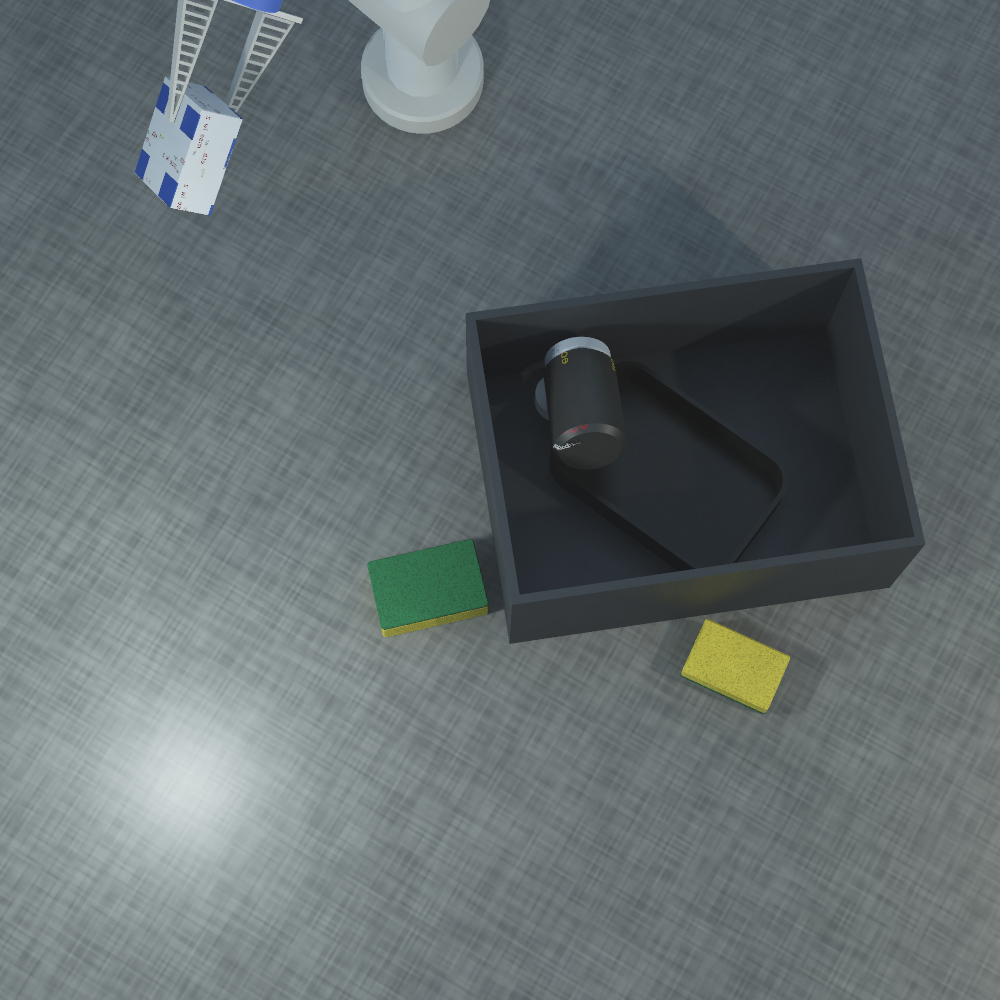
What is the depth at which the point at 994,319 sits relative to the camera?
209.1 cm

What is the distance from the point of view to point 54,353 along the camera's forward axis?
2.07 metres

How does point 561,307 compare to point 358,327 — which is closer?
point 561,307

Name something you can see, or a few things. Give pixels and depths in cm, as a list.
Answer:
- jar [583, 404]: 189.3 cm
- sponge [735, 666]: 195.0 cm

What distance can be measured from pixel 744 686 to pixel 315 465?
0.50 m

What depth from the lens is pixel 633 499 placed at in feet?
6.63

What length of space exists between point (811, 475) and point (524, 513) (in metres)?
0.31

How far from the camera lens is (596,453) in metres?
1.91

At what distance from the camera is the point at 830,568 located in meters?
1.88

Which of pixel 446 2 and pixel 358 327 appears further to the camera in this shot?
pixel 358 327

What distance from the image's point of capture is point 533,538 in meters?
2.01

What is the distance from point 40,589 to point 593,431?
1.970ft

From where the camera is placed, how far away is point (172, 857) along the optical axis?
1.92 meters

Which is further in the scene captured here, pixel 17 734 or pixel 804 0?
pixel 804 0

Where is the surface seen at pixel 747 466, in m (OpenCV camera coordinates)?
(0.261, -0.035, 2.034)

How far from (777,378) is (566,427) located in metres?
0.30

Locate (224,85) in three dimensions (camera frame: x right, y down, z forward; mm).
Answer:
(-310, -466, 2165)

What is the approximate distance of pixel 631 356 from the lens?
81.49 inches
